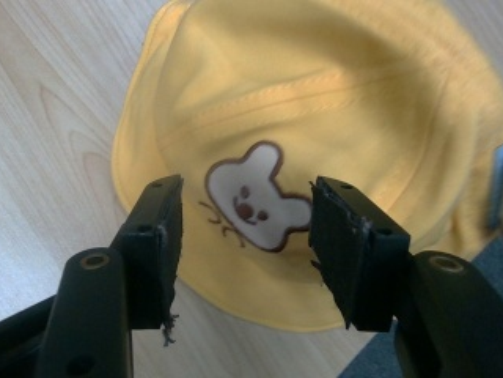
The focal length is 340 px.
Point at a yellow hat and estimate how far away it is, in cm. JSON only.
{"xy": [288, 90], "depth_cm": 13.1}
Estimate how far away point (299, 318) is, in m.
0.200
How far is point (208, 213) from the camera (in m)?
0.161
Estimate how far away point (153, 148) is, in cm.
17.6
